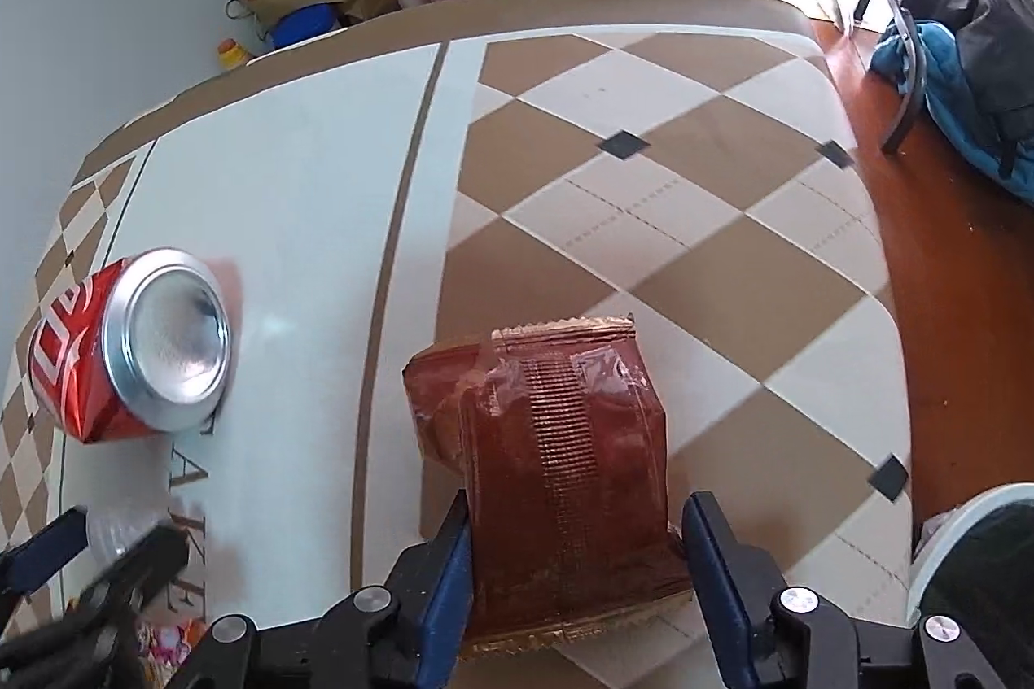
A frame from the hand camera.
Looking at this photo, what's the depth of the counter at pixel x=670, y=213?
approx. 15.9 centimeters
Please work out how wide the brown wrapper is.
approx. 4.7 centimeters
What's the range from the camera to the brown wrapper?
approx. 10.8 centimeters
